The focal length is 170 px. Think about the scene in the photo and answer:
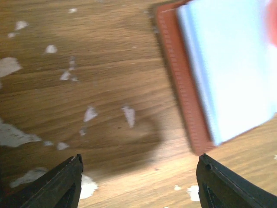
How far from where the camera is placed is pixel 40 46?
92mm

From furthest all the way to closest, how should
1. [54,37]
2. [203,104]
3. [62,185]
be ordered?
[203,104]
[54,37]
[62,185]

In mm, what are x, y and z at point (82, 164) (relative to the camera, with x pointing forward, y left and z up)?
(104, 34, -36)

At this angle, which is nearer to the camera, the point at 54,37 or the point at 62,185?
the point at 62,185

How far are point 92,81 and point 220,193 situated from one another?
85 mm

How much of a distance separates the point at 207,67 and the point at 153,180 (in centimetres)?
8.5

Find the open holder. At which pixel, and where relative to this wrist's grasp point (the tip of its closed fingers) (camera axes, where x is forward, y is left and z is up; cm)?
(184, 86), offset (1.7, -3.0, 4.7)

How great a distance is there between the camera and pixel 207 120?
11.6cm

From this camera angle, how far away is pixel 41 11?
90 millimetres

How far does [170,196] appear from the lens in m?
0.125

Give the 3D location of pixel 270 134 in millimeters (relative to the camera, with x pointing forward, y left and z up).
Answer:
(144, -114, -25)

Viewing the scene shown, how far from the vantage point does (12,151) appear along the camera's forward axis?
0.094m

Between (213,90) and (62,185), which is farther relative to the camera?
(213,90)

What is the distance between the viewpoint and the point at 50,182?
6.6 cm

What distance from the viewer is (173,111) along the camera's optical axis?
11.7 centimetres

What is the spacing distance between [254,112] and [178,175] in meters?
0.072

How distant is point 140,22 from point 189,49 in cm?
3.5

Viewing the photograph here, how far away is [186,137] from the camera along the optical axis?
123mm
